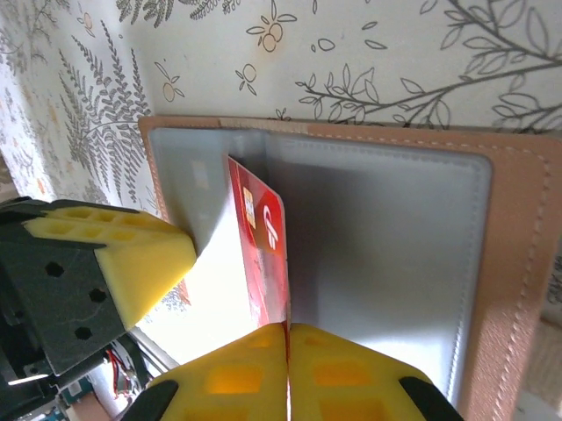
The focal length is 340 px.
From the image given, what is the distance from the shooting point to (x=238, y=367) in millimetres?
71

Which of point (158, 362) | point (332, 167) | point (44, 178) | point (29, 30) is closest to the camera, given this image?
point (332, 167)

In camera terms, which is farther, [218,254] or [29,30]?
[29,30]

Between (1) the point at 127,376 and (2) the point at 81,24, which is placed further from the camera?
(1) the point at 127,376

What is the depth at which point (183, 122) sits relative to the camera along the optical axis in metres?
0.14

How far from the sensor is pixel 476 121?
0.234 ft

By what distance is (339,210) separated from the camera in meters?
0.10

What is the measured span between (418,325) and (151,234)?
0.11 meters

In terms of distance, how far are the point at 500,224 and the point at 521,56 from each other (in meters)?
0.03

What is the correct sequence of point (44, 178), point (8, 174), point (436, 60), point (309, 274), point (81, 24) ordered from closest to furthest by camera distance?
point (436, 60)
point (309, 274)
point (81, 24)
point (44, 178)
point (8, 174)

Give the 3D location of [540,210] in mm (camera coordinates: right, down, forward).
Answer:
(52, 0, 68)

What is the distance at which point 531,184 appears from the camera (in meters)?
0.07

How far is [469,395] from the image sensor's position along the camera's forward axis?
9.4 cm

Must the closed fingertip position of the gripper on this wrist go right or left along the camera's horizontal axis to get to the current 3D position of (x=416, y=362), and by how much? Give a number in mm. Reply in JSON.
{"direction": "right", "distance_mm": 39}

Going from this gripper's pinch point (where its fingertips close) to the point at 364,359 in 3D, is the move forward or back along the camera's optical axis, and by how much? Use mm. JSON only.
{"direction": "back", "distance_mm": 23}

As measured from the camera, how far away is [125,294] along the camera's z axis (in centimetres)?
13.0

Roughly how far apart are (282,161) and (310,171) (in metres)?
0.01

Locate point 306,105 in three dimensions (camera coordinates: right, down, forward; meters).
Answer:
(0.007, -0.030, 0.099)

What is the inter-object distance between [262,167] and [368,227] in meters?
0.04

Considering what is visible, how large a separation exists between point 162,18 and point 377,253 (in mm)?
118

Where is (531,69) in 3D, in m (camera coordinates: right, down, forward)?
(0.046, -0.026, 0.062)

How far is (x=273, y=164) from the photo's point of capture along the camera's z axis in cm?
11.6

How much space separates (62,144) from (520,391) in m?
0.32

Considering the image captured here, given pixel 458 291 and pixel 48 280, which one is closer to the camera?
pixel 458 291

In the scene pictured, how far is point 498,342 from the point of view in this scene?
0.08 m

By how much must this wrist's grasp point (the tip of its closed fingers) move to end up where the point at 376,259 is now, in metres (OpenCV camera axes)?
(0.026, -0.021, 0.007)

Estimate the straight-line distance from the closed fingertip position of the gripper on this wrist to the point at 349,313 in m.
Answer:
0.03
